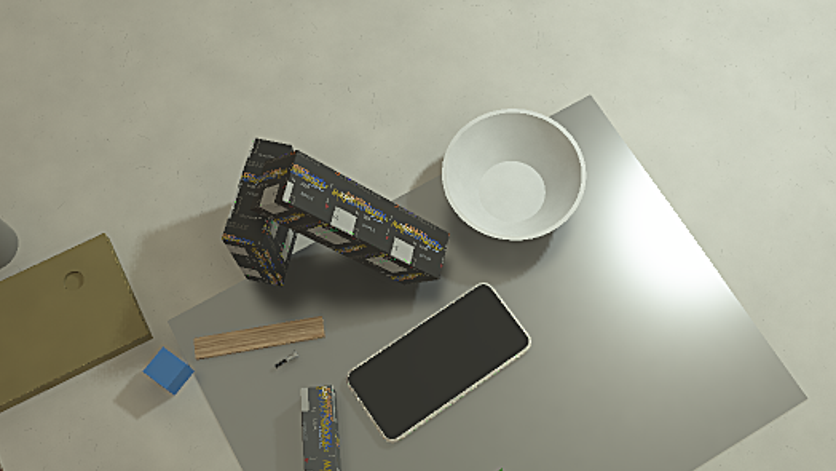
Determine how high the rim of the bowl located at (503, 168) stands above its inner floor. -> approx. 4.0 cm
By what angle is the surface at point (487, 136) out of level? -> approx. 54 deg
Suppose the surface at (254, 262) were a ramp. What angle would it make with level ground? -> approx. 90 deg
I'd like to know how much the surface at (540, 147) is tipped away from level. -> approx. 53 deg
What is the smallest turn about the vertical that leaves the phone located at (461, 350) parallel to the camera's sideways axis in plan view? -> approx. 34 deg
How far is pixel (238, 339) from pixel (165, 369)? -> approx. 6.6 cm
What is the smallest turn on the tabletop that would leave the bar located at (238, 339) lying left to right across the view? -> approx. 9 deg
